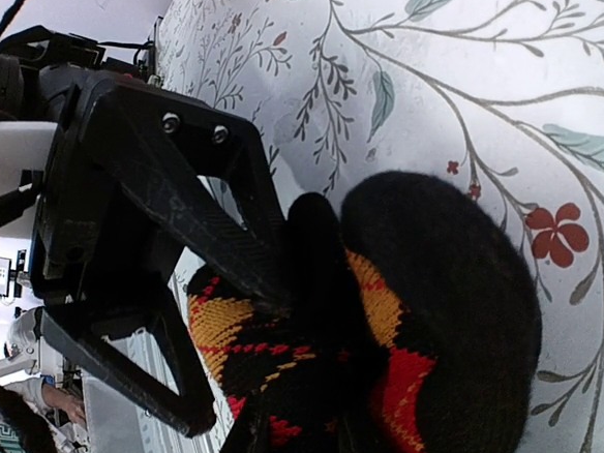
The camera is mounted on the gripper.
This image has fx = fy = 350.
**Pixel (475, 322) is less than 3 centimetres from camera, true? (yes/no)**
No

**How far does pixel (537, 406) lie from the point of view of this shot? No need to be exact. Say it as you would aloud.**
Six centimetres

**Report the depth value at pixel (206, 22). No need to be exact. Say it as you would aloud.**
Twenty-nine centimetres

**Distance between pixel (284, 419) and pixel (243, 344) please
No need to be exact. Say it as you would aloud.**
Two centimetres

